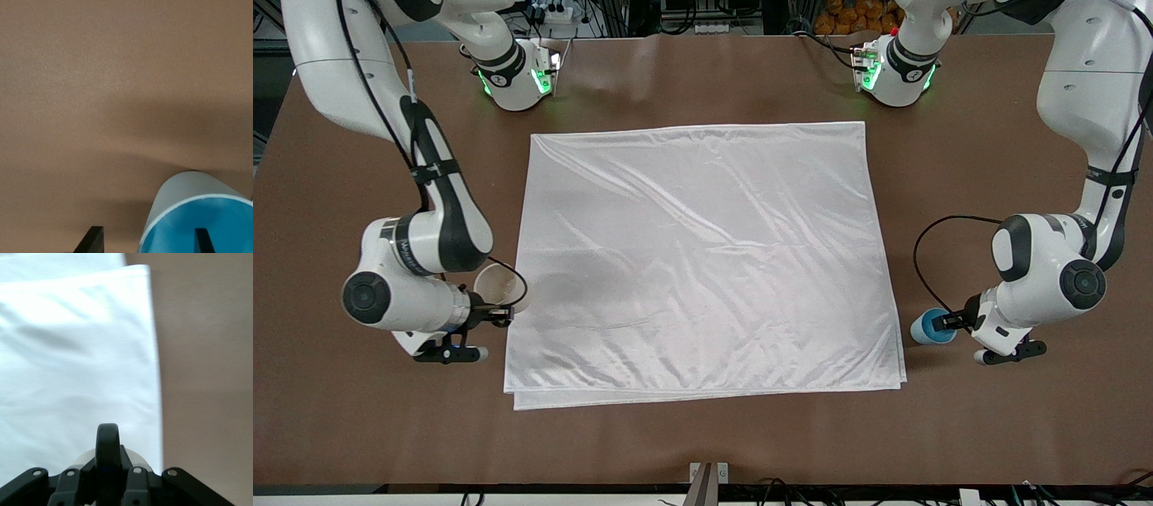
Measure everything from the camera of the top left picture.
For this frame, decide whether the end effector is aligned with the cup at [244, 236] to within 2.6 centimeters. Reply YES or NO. NO
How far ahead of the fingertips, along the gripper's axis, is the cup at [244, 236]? 0.8 centimeters
